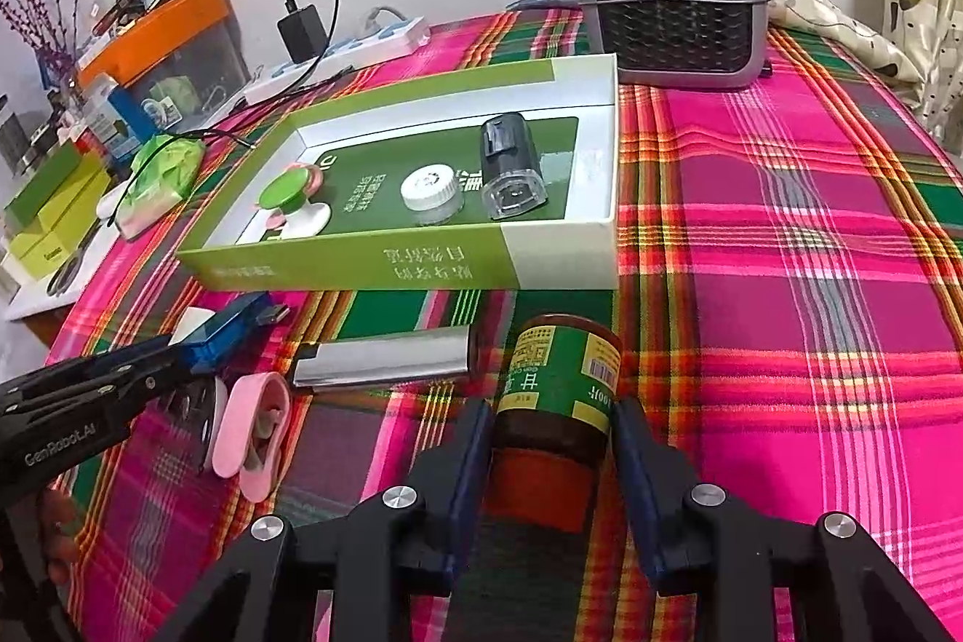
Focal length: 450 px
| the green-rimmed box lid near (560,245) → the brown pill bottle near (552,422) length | 6.8 centimeters |
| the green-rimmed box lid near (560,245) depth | 15.0 centimeters |
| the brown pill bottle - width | 2.8 centimeters |
